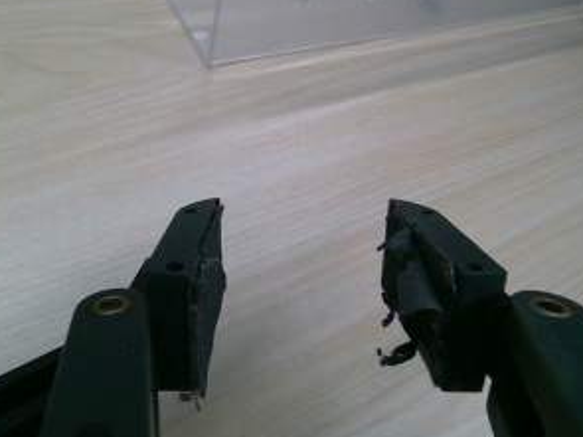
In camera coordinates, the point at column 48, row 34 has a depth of 7 in.
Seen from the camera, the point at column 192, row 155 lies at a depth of 6 in.
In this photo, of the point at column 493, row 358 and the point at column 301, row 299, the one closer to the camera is the point at column 493, row 358.
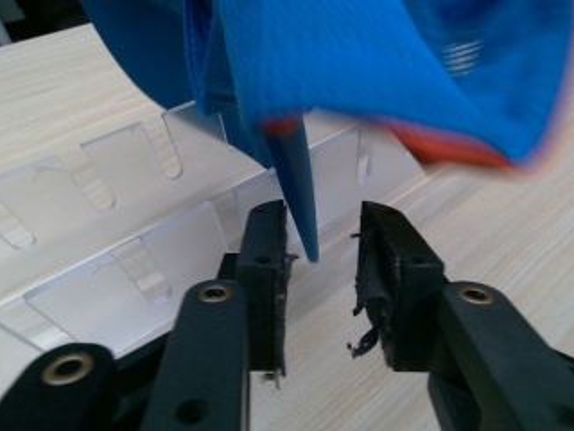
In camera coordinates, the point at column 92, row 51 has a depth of 15 in.
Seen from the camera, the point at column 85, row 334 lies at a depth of 6 in.
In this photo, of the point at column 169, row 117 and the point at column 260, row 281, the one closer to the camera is the point at column 260, row 281.
